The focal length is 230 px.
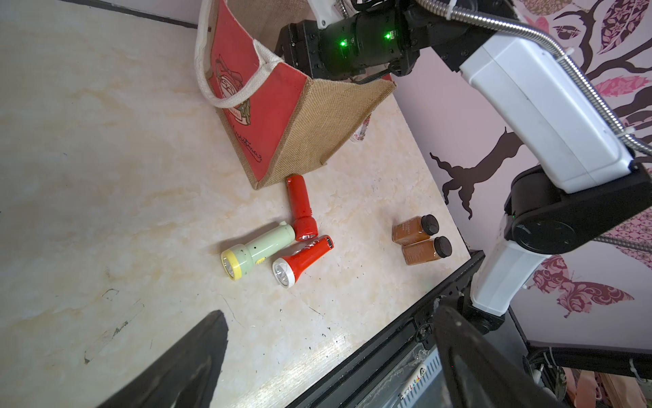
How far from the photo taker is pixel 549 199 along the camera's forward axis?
0.272m

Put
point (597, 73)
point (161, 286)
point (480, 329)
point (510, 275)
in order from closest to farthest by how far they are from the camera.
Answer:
point (161, 286) → point (510, 275) → point (480, 329) → point (597, 73)

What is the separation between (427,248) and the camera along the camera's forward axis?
1.691ft

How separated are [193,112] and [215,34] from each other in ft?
0.515

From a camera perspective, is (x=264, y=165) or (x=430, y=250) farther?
(x=430, y=250)

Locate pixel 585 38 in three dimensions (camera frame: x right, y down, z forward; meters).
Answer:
(0.615, -0.352, 0.542)

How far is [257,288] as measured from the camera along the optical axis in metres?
0.375

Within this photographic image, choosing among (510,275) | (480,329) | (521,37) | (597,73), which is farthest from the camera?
(597,73)

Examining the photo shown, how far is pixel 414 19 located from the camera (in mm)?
215

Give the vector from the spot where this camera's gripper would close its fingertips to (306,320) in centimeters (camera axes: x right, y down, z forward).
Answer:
(-3.8, 15.2, 30.2)

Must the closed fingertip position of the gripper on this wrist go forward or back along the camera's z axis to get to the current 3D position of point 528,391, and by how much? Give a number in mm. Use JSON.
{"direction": "back", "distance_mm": 35}

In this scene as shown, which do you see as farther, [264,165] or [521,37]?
[264,165]

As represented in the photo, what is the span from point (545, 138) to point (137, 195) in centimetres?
52.0

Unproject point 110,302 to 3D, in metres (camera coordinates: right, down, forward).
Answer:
(-0.272, 0.124, 0.284)

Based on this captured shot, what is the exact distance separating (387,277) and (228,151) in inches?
16.64

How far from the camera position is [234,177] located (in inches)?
16.70

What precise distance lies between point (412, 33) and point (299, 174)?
0.326 metres

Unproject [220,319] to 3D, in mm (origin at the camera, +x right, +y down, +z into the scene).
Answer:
(-44, 47, 93)

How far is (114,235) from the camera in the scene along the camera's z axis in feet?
1.009

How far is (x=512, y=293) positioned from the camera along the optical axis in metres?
0.373

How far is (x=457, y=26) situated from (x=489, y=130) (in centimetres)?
63.9

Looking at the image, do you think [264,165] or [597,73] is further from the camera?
[597,73]

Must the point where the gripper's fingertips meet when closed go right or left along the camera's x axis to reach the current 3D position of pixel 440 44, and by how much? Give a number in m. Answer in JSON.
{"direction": "right", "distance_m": 0.107}

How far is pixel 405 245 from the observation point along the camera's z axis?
1.868ft

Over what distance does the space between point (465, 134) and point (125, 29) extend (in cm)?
90.4

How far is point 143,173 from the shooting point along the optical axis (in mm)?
350

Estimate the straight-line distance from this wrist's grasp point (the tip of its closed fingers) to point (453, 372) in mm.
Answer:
51
